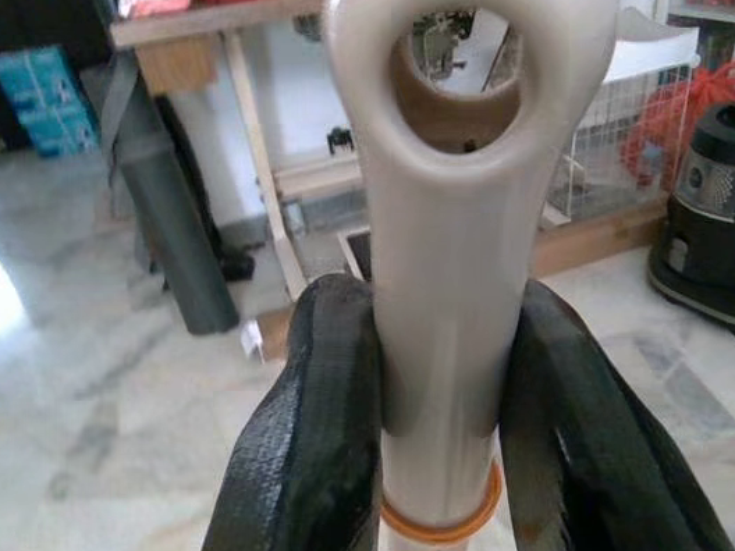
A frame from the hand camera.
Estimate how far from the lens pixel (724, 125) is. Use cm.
about 105.7 centimeters
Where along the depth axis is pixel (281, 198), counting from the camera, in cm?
about 154.1 centimeters
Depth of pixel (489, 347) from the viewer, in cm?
about 7.6 centimeters
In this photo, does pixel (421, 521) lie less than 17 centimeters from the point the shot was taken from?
yes
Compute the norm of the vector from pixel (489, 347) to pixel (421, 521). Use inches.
about 1.9 inches
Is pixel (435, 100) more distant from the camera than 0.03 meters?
yes
